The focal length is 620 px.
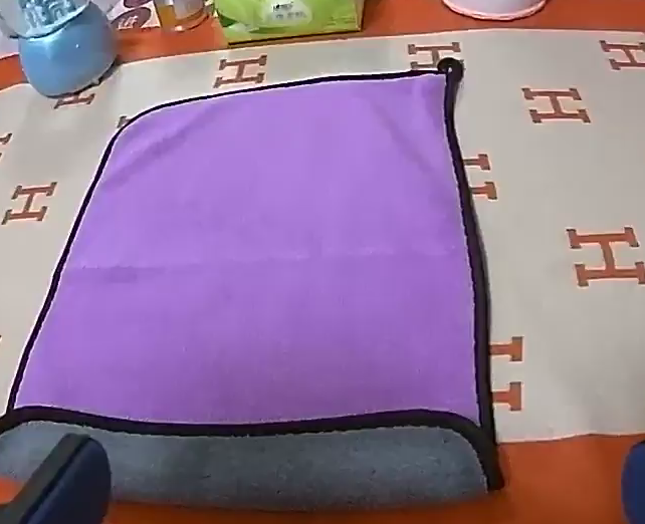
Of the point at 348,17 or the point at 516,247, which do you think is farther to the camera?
the point at 348,17

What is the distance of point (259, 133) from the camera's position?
0.47 m

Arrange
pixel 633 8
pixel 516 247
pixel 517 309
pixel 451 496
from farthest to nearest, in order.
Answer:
pixel 633 8 > pixel 516 247 > pixel 517 309 > pixel 451 496

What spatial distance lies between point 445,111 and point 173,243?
22.4 cm

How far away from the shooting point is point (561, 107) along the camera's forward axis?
0.45m

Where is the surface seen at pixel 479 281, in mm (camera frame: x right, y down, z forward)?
(93, 12, 355)

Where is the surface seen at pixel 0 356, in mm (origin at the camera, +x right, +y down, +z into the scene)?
(-228, 66, 388)

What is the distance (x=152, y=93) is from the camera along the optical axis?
1.783 feet

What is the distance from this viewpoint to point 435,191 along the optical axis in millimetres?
404

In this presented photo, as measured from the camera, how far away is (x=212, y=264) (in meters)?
0.40

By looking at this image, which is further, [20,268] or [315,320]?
[20,268]

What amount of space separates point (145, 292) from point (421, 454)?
8.25 inches

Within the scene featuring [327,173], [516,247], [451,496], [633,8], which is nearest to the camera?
[451,496]

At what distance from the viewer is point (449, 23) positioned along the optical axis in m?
0.54

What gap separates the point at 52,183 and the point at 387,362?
13.13 inches

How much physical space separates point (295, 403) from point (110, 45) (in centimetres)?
43.0

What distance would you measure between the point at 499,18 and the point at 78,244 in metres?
0.42

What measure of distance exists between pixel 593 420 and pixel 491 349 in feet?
0.23

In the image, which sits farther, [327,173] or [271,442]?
[327,173]

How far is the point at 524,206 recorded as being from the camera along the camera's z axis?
0.39 metres

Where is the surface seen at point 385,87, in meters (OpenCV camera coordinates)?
(0.049, -0.140, 0.477)

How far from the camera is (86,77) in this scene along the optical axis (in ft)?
1.84

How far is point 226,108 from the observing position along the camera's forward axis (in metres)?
0.50
